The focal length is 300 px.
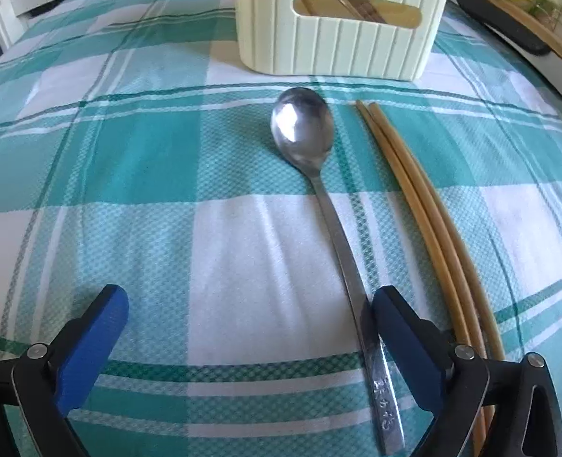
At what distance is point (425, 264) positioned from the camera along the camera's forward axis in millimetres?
128

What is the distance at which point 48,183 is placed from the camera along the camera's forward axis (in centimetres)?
13.3

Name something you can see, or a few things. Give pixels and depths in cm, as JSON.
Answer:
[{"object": "teal checked tablecloth", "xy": [154, 155], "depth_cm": 14.8}, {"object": "steel spoon", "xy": [305, 129], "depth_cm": 14.7}]

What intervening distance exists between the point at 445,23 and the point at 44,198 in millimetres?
531

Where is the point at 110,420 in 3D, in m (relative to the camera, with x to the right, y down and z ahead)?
(-0.062, 0.076, 0.082)

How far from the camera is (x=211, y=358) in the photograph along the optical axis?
0.331ft

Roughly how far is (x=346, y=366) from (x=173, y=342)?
6.6 cm

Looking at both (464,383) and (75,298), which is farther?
(75,298)

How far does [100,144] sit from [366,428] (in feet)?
0.651

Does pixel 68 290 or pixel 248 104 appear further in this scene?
pixel 248 104

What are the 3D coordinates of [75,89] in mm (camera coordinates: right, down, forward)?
(-166, -112, 180)

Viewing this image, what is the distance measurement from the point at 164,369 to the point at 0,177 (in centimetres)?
17.4

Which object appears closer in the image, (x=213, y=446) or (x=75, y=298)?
(x=213, y=446)

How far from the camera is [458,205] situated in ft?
0.481

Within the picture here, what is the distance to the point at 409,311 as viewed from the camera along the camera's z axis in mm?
93

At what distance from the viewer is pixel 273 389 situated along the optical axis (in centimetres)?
9.7

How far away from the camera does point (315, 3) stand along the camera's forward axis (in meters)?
0.149

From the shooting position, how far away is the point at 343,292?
0.118 metres
